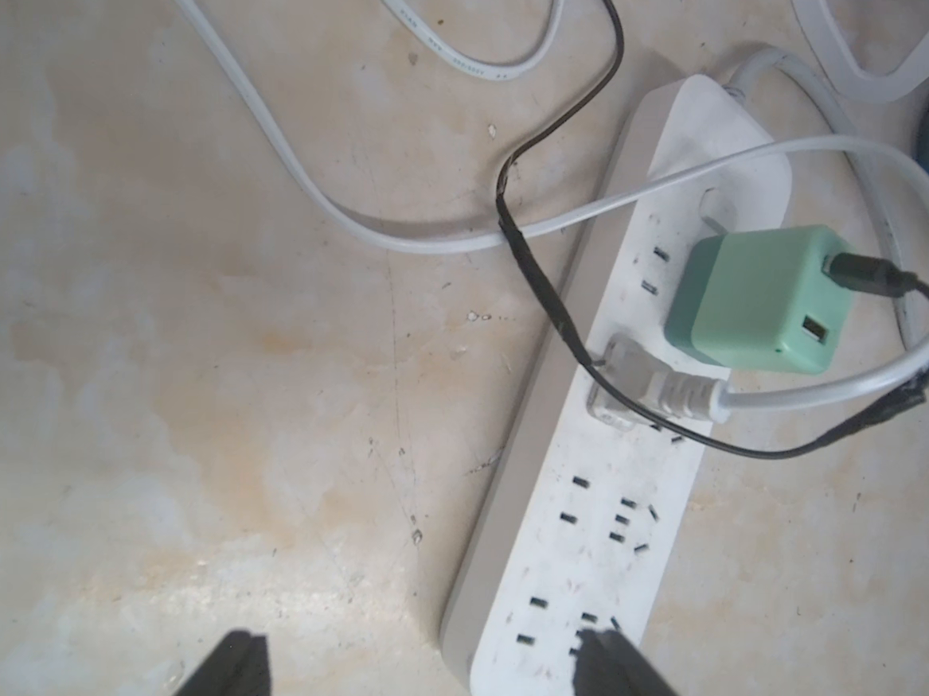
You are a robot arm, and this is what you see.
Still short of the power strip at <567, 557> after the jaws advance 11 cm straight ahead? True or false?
False
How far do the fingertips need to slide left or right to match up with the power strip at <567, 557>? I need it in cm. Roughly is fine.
6 cm right
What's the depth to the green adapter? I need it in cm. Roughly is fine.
17 cm
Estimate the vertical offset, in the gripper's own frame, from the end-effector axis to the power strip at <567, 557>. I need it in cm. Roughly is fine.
6 cm down
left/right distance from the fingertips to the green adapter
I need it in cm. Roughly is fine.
11 cm right
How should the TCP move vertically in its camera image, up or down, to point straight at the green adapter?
Up
